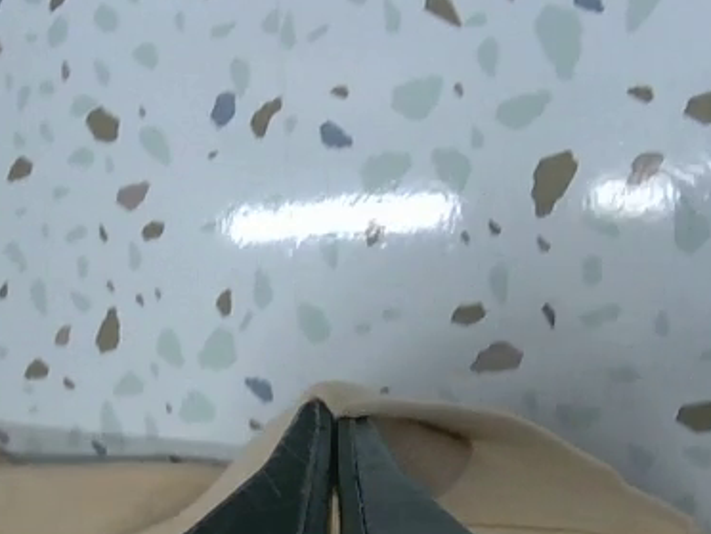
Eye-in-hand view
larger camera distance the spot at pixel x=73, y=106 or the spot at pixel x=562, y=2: spot at pixel x=73, y=106
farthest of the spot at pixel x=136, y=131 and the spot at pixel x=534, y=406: spot at pixel x=136, y=131
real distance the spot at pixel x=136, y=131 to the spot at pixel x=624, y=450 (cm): 25.8
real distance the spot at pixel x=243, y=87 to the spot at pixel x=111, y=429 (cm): 18.6
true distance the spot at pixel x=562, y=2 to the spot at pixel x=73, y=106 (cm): 23.7
